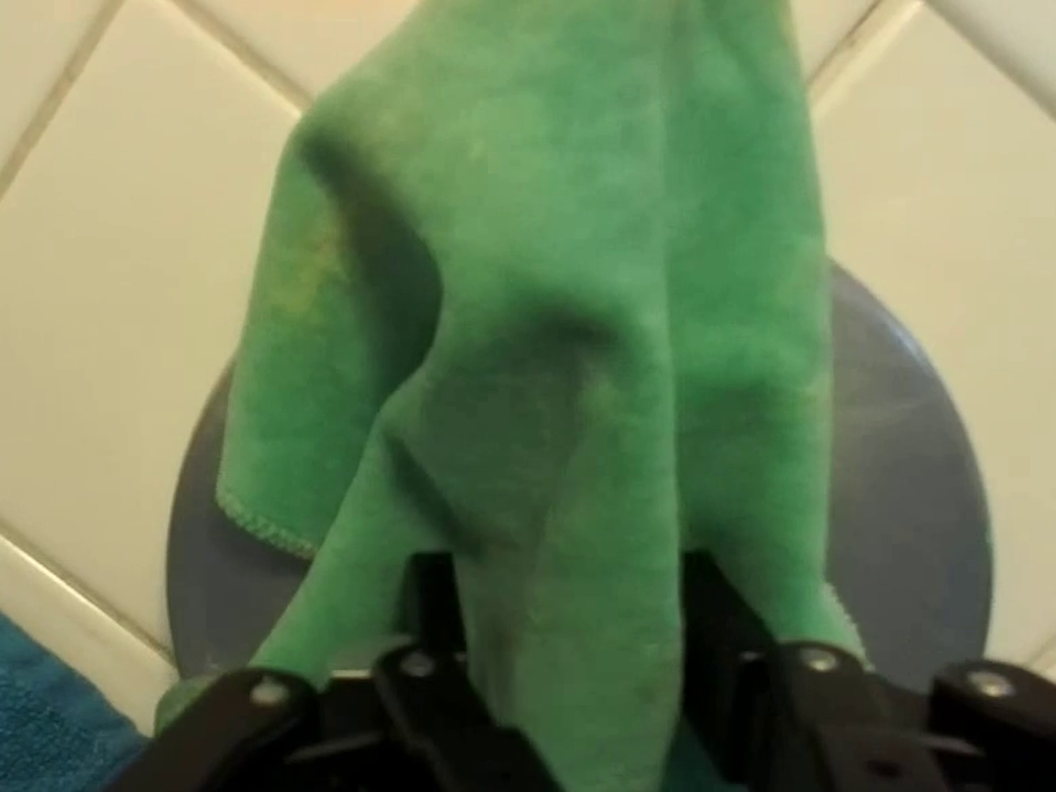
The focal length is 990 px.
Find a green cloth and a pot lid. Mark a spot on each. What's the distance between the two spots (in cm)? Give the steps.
Green cloth: pixel (542, 273), depth ≈ 13.6 cm
Pot lid: pixel (908, 490), depth ≈ 19.1 cm
Offset across the image ≈ 8.4 cm
Depth offset = 19.1 − 13.6 = 5.5 cm
Distance = √(offset across the image² + depth offset²) = √(8.4² + 5.5²) = 10.0 cm
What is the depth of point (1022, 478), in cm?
19.6
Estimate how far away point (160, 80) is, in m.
0.194
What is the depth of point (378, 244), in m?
0.160
